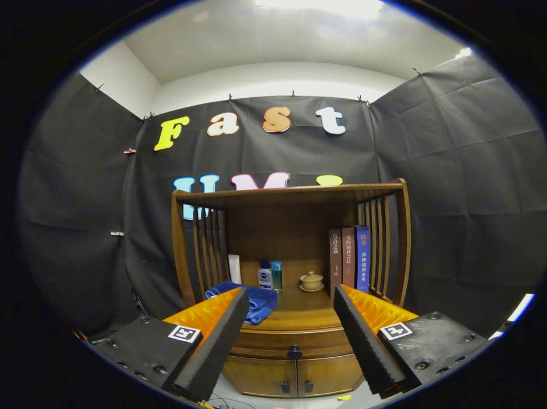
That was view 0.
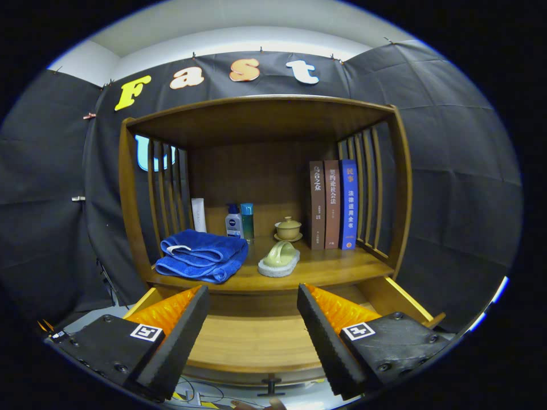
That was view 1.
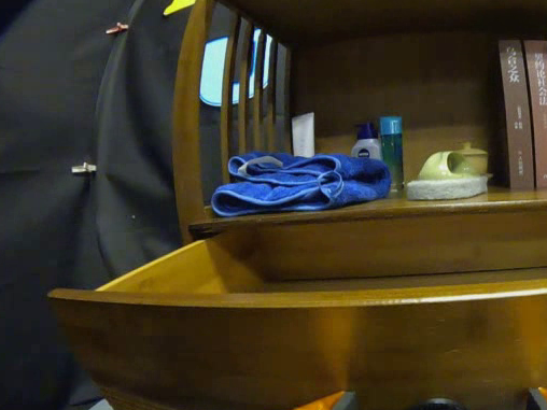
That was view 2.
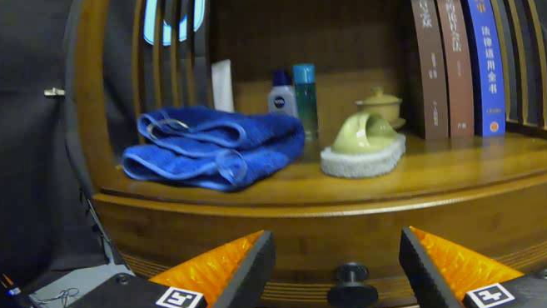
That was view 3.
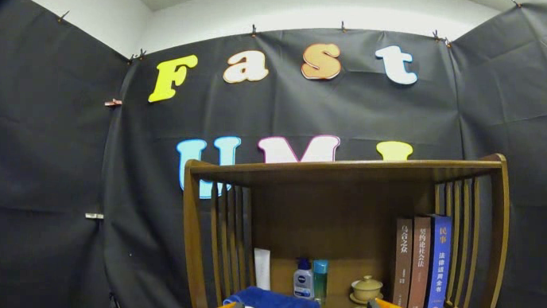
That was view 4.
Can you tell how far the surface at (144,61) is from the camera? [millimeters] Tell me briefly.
Around 1476 mm.
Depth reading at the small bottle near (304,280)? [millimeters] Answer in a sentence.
That's 614 mm.
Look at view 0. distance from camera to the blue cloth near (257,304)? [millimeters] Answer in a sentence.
I'd estimate 412 mm.
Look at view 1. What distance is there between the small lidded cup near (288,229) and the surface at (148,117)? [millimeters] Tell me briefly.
Just about 481 mm.
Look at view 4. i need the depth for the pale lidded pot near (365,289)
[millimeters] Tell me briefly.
Close to 525 mm.
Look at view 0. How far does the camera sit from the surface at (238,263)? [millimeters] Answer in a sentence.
I'd say 653 mm.
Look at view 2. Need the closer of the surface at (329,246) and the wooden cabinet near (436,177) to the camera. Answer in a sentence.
The wooden cabinet near (436,177) is closest.
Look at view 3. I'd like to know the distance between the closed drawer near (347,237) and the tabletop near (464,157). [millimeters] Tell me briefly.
Around 163 mm, point to point.
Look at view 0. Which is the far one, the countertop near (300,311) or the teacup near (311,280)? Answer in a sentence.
It's the teacup.
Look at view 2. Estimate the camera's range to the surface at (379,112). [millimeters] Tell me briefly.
Around 634 mm.
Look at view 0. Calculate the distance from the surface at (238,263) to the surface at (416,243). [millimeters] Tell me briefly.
About 941 mm, straight-line.
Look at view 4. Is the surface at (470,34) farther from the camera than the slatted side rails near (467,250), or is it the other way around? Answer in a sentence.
The surface at (470,34) is the farther one.
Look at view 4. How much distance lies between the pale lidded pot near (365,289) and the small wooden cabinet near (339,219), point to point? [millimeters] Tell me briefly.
Approximately 235 mm.
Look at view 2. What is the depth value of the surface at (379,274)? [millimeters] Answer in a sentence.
The camera is 418 mm from the surface at (379,274).
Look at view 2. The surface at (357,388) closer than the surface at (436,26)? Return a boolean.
True
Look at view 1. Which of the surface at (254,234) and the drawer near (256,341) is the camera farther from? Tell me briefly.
Probably the surface at (254,234).
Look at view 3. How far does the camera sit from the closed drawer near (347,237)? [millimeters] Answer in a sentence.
I'd say 184 mm.
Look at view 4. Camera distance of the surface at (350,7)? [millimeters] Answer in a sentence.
I'd estimate 1523 mm.
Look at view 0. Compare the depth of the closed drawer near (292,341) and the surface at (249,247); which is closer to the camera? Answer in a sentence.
The closed drawer near (292,341) is closer.
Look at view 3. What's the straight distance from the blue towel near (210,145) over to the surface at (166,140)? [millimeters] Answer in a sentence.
It's about 60 mm.
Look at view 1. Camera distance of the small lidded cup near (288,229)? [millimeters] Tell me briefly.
544 mm or so.
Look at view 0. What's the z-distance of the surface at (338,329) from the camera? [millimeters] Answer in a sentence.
It's 318 mm away.
